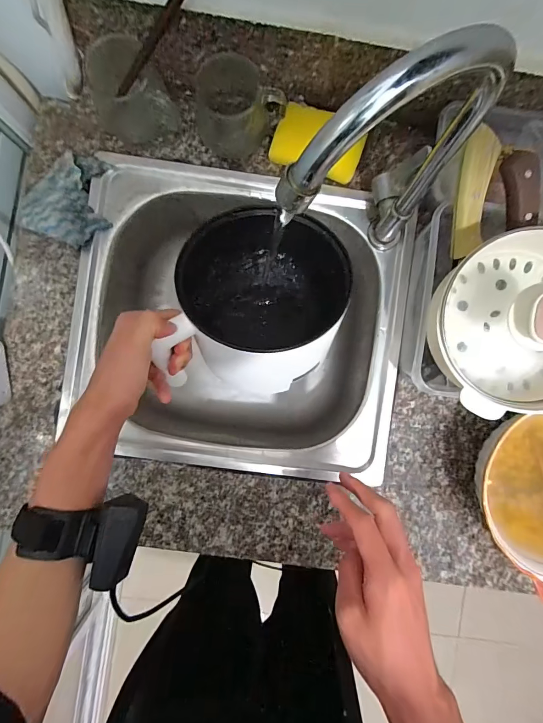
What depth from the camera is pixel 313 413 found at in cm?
57.3

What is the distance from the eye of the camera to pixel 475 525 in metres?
0.454

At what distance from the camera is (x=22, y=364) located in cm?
44.0

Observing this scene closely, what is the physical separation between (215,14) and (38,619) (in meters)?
0.557

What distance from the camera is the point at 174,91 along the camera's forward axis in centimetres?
43.5

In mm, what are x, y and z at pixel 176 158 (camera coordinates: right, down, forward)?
(-120, -256, 450)

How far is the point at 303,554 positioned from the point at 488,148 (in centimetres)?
49.0

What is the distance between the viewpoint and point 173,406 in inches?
22.17

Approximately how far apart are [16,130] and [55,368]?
297 millimetres

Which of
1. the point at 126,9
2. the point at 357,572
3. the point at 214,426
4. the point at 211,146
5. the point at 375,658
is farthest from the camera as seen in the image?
the point at 214,426

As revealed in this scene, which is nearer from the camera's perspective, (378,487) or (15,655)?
(15,655)

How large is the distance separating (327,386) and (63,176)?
17.51 inches

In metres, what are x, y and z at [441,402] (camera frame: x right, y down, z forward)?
(0.216, 0.053, 0.456)

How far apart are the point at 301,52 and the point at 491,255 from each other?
11.56 inches

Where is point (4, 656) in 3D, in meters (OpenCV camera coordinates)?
(-0.189, 0.209, 0.253)

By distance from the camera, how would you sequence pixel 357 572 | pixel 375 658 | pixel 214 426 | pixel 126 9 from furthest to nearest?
1. pixel 214 426
2. pixel 126 9
3. pixel 357 572
4. pixel 375 658

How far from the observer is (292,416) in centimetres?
58.3

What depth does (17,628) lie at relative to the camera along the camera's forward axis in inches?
10.31

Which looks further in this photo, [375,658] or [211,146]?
[211,146]

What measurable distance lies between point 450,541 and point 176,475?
0.357 m

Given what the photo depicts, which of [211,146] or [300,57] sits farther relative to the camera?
[211,146]

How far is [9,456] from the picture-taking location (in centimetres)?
43.6

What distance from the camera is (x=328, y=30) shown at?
35.2 centimetres
